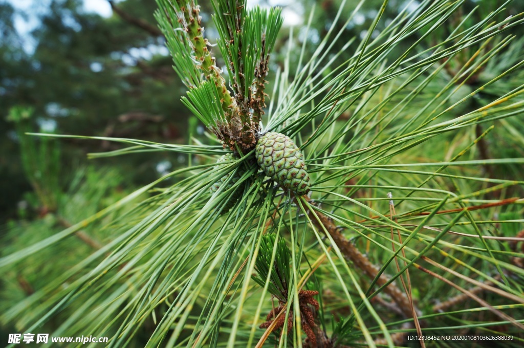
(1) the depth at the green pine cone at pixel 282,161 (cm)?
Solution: Roughly 21.5 centimeters from the viewpoint.
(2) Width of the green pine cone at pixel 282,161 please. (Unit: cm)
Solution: Maybe 2.6 centimeters.
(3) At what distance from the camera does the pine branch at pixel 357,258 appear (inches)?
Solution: I'd estimate 10.6 inches.
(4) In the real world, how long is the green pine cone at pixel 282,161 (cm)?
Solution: I make the green pine cone at pixel 282,161 about 4.4 centimeters.
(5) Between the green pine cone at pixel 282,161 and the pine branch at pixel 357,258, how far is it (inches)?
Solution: I'd say 4.2 inches.
